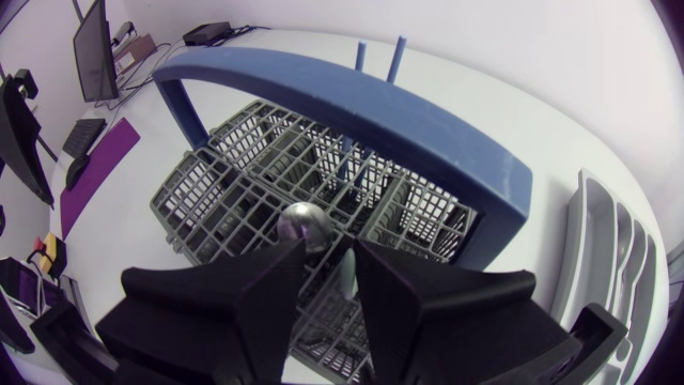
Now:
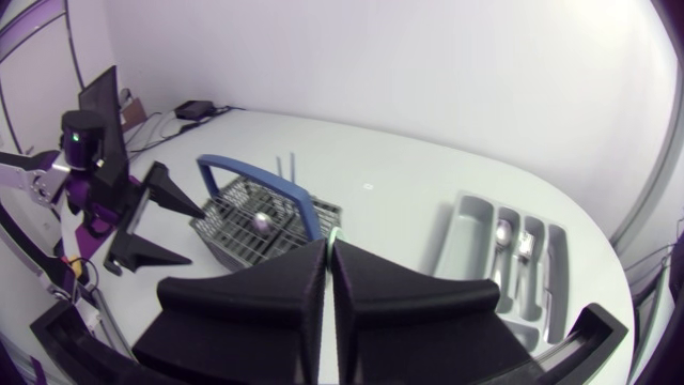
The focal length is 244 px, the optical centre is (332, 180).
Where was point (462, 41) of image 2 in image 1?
out of view
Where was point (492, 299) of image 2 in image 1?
on the gripper
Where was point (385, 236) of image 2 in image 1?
hidden
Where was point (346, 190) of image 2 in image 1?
hidden
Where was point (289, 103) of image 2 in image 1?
[329, 18]
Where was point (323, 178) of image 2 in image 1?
hidden
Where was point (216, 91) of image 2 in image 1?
[234, 10]
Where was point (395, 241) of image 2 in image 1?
hidden
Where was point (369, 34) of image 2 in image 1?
out of view
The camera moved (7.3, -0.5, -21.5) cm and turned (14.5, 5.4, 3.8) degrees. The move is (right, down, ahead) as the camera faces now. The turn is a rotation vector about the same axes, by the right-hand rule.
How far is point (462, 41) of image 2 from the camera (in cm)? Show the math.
Match in image 1: out of view, so can't triangulate
Estimated depth ~ 48.2 cm
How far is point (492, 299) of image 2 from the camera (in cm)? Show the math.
Match in image 1: it moves with the camera, so can't triangulate
Estimated depth ~ 3.9 cm
